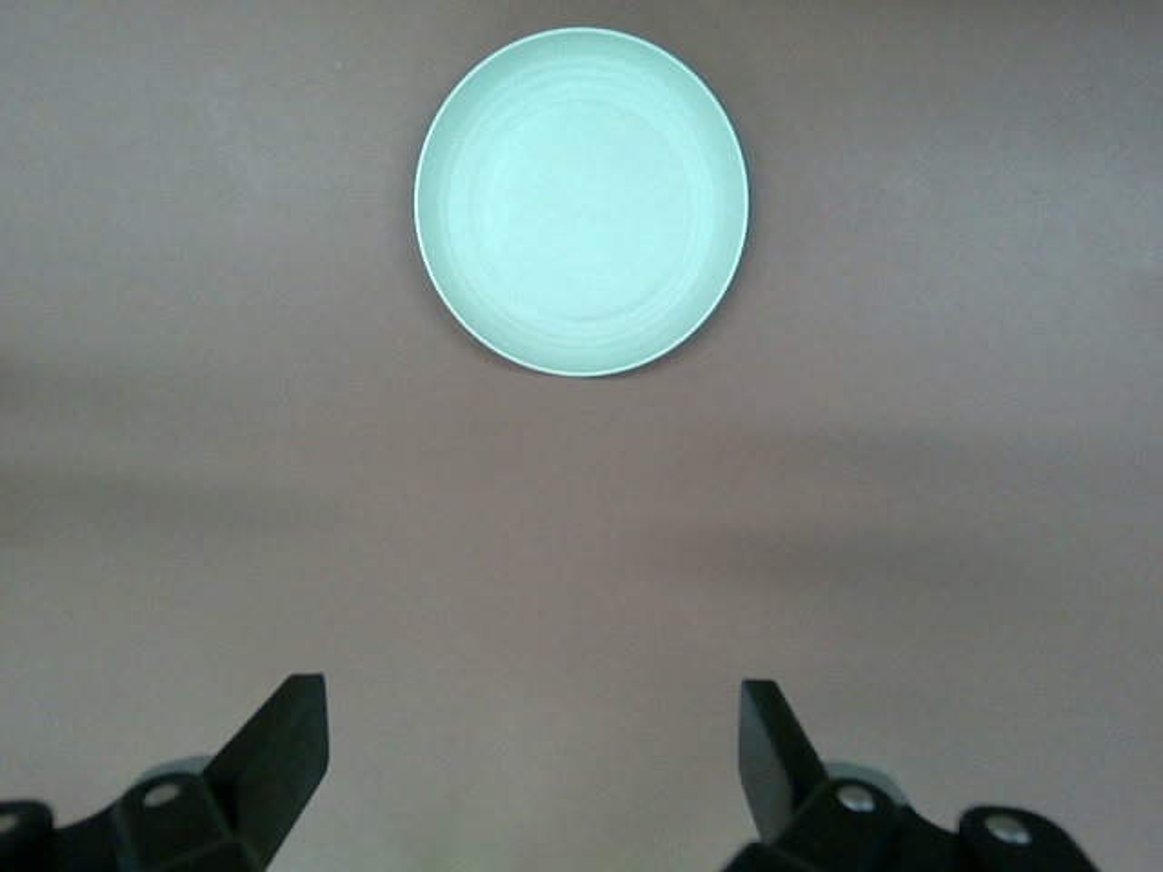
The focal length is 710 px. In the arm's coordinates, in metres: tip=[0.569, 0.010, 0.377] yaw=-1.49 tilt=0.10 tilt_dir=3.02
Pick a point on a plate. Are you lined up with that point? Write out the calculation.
Plate: at (584, 173)
Spot straight below the gripper: (575, 414)
Offset right in the image: about 0.009 m
Offset up in the image: about 0.171 m
Image right, in the arm's axes = (cos(yaw), sin(yaw)) = (cos(-1.49), sin(-1.49)) = (0.081, -0.997)
Image up, in the arm's axes = (-sin(yaw), cos(yaw)) = (0.997, 0.081)
Move = offset right * image right + offset up * image up = 0.009 * (0.081, -0.997) + 0.171 * (0.997, 0.081) = (0.171, 0.005) m
Target = tip + move = (0.569, 0.010) + (0.171, 0.005) = (0.740, 0.015) m
Distance to move = sqrt(0.171^2 + 0.005^2) = 0.171 m
Lined up (within 0.02 m)? 0.171 >= 0.02, so no
